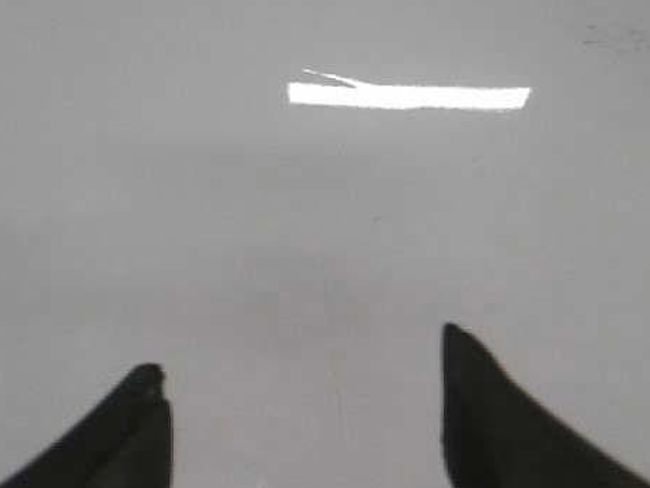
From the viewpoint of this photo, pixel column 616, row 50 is 33.8 cm away.
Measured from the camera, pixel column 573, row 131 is 34.5 cm away.
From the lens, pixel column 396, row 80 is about 34.2 cm away.
